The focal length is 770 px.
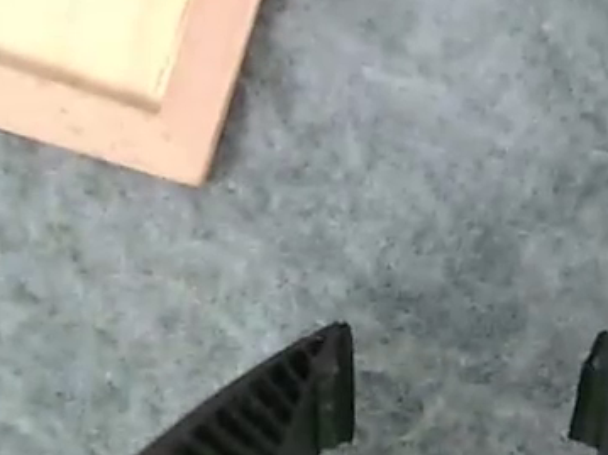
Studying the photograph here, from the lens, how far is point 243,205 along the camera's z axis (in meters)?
0.14

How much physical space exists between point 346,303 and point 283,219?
0.063ft

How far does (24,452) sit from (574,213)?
0.346ft

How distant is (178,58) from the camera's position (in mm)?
124

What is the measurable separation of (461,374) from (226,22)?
0.247 feet

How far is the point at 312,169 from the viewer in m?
0.14

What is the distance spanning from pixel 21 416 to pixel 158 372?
0.02 m

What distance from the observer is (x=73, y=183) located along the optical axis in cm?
13.2

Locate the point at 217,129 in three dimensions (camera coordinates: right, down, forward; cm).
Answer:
(-1.4, -1.6, 12.7)

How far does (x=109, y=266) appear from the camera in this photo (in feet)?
0.44

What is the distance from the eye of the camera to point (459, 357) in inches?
5.57

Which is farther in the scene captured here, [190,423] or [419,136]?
[419,136]

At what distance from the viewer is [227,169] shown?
135 mm

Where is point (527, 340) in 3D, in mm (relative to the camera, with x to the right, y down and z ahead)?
(42, 22, 143)

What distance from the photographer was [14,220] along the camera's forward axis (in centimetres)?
13.1

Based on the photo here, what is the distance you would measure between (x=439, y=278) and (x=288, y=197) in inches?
1.24

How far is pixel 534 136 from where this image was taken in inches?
5.53

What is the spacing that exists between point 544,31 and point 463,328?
0.189 ft

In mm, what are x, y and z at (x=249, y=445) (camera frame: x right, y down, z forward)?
(-7, 28, 101)

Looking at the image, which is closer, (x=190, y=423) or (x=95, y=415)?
(x=190, y=423)
